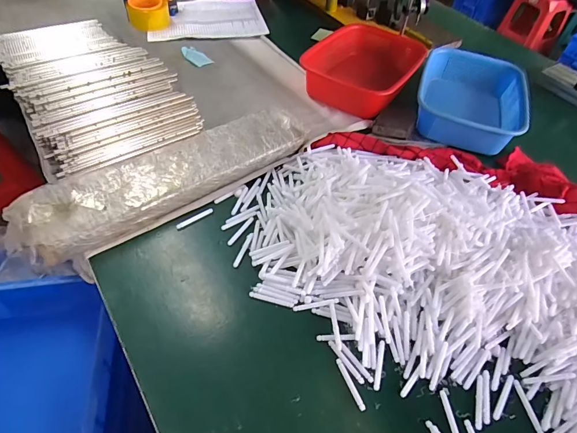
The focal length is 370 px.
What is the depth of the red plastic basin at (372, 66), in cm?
83.3
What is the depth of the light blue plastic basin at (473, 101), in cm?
79.6
